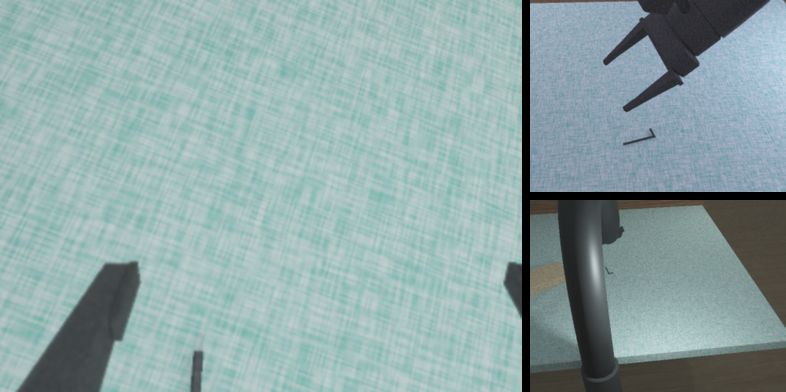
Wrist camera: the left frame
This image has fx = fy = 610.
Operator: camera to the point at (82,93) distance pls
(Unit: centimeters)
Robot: 25.4 cm
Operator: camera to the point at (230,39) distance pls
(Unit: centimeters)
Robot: 27.8 cm
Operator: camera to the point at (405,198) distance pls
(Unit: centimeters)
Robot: 26.5 cm
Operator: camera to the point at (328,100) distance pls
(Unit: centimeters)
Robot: 27.6 cm
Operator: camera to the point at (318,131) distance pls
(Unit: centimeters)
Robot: 26.9 cm
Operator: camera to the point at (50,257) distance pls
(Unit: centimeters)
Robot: 22.7 cm
